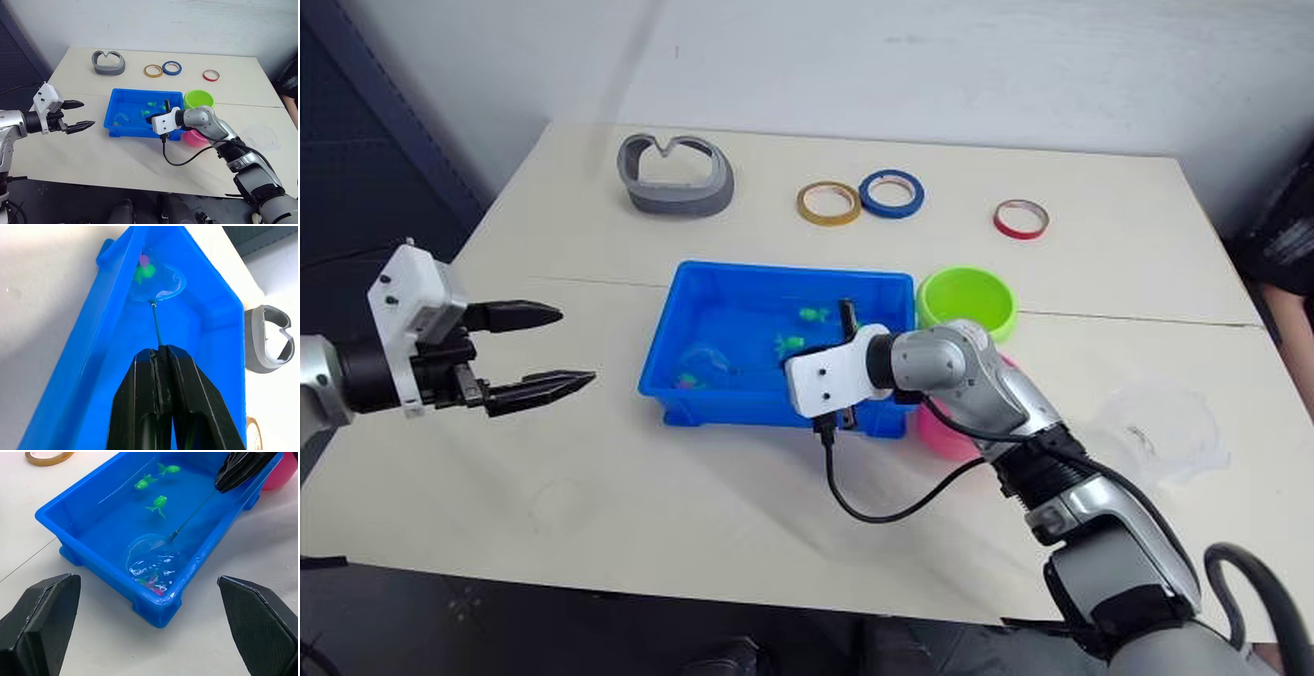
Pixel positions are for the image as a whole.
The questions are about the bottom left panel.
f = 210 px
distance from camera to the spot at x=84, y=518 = 28.3 centimetres
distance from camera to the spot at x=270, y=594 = 7.2 centimetres
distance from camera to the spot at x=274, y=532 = 28.6 centimetres
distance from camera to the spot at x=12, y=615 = 5.9 centimetres
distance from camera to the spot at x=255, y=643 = 7.0 centimetres
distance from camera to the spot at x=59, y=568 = 26.9 centimetres
